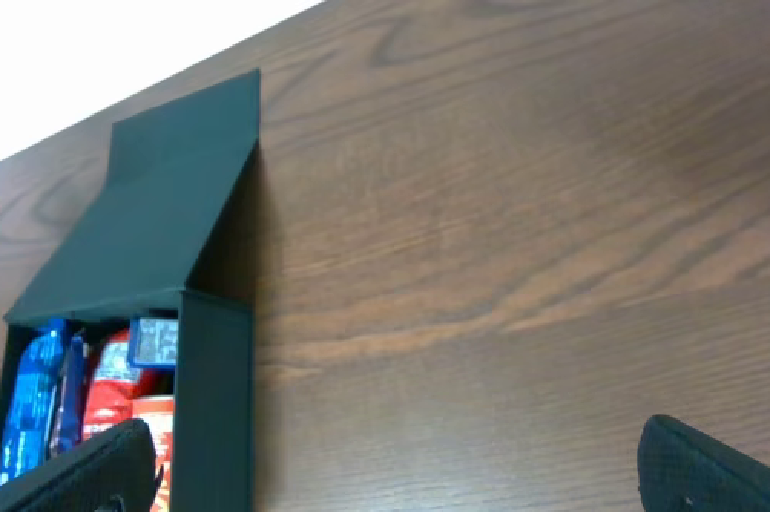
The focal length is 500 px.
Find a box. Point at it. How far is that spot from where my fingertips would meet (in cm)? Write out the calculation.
Where the fingertips would meet: at (388, 456), depth ~ 9.5 cm
Box: at (120, 275), depth ~ 39.3 cm
Forward = object depth - fingertip depth = 39.3 - 9.5 = 29.8 cm
Right of the fingertips ~ -21.4 cm
Down from the fingertips ~ -3.4 cm
Total distance = sqrt(forward**2 + right**2 + down**2) = sqrt(29.8**2 + (-21.4)**2 + (-3.4)**2) = 36.8 cm
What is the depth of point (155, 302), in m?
0.372
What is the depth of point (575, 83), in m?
0.359
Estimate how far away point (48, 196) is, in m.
0.576
